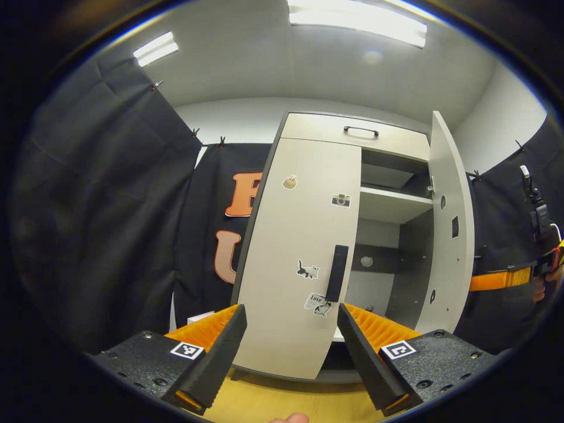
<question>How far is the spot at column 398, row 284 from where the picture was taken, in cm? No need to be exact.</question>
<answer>It's about 57 centimeters away.</answer>
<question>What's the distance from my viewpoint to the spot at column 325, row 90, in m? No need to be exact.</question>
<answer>Roughly 1.74 meters from the viewpoint.</answer>
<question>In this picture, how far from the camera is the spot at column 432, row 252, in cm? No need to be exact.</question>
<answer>Roughly 39 centimeters.</answer>
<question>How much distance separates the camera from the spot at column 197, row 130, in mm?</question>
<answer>It's 1128 millimeters away.</answer>
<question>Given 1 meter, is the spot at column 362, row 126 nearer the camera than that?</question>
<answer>yes</answer>
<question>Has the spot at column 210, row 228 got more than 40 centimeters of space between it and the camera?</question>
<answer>yes</answer>
